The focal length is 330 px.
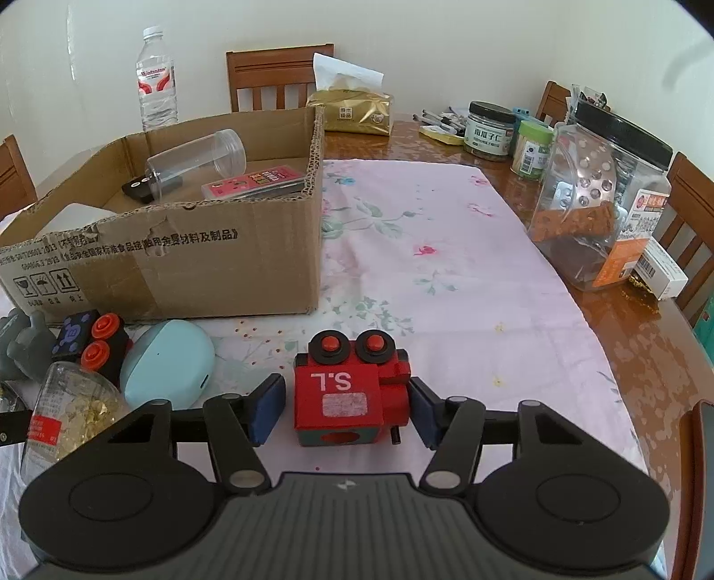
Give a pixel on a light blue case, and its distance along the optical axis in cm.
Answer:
(167, 368), 14.5 cm

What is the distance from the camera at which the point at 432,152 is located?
41.8 cm

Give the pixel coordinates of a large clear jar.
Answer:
(598,196)

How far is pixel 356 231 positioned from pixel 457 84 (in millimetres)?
1226

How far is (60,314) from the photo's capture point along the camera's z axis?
0.171 m

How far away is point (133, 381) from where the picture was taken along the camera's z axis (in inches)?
5.40

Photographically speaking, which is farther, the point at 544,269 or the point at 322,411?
the point at 544,269

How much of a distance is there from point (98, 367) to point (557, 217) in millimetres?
341

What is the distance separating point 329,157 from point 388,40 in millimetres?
976

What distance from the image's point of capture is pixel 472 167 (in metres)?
0.380

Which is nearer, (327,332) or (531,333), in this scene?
(327,332)

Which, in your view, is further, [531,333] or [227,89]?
[227,89]

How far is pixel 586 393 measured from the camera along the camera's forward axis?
0.517 ft

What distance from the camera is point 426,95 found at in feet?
3.592

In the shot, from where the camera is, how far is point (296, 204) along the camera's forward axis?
0.459ft

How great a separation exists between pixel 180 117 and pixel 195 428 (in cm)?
138.2

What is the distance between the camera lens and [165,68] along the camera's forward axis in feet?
1.158

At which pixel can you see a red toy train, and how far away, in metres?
(352,395), 0.121 metres

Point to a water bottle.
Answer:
(155, 80)

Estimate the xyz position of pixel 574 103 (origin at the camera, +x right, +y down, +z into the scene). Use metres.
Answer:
(0.284, -0.251, 0.280)

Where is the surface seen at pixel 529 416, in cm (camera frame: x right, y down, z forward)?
(5.0, 3.0, 7.7)
